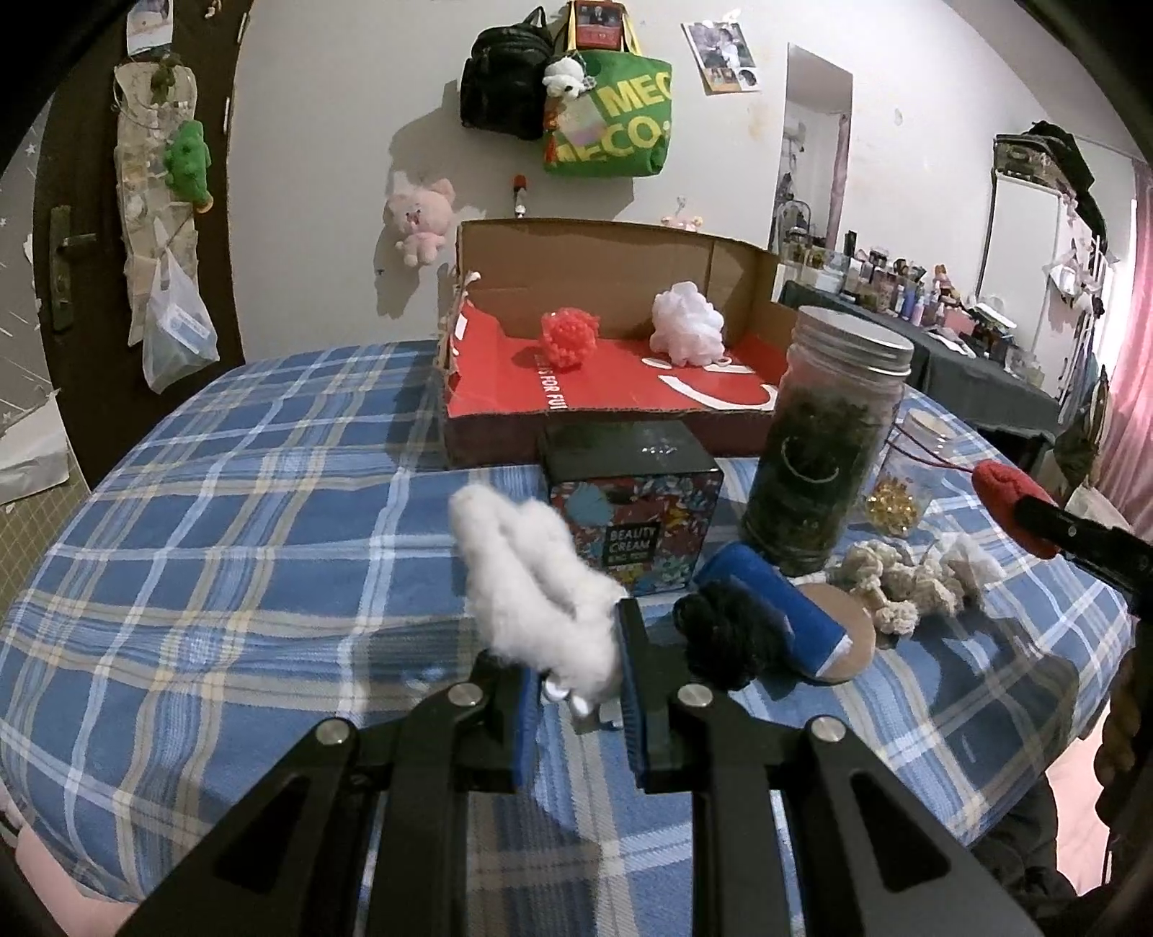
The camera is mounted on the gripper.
**Question:** In the camera image, which one lacks the other on its right side: the blue roll or the red pom-pom?
**Answer:** the blue roll

**Question:** To swap the blue roll and the red pom-pom, which way should someone at the camera slide the blue roll, left or right?
**Answer:** left

**Question:** If someone wrongly assumed the tall jar and the red pom-pom were equally far from the camera, would they overestimate or underestimate how big the red pom-pom is compared with the tall jar?
**Answer:** underestimate

**Question:** To slide the tall jar toward the centre of the photo, which side of it should you push on, left or right?
**Answer:** right

